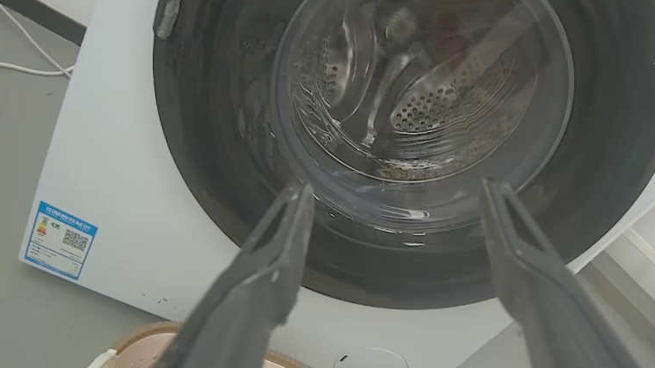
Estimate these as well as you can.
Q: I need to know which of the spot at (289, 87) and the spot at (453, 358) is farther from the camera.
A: spot at (453, 358)
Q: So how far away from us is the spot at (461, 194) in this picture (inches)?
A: 20.1
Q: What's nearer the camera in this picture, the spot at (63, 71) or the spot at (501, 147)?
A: spot at (501, 147)
